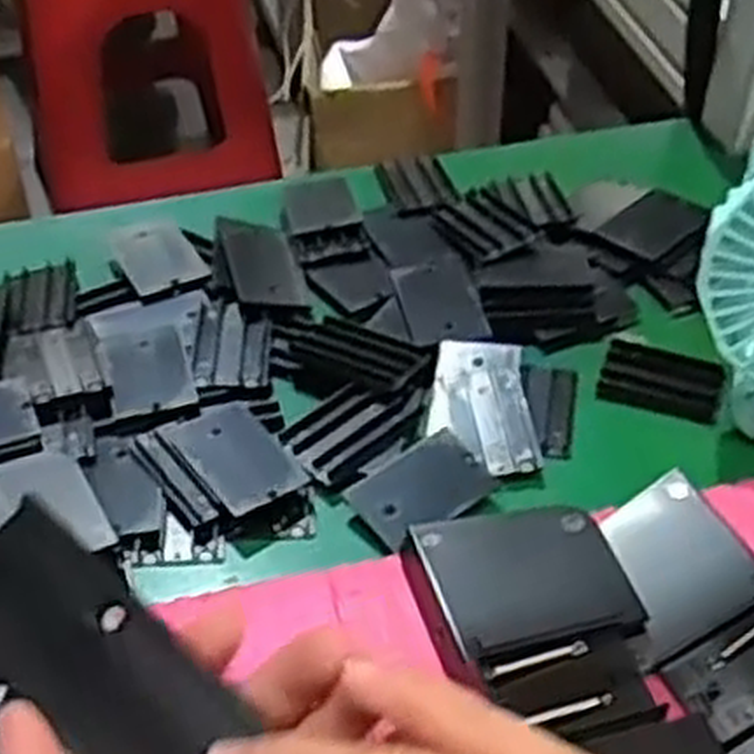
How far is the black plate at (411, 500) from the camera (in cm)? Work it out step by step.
Edge pixels: (365, 529), (475, 456)
Physical size ~ 5.4 cm
Size in the image = sqrt((475 - 365)**2 + (529 - 456)**2) = 132 px
Focal length ~ 1190 px
Distance from the camera = focal length * physical size / size in the image = 1190 * 5.4 / 132 = 48.7 cm
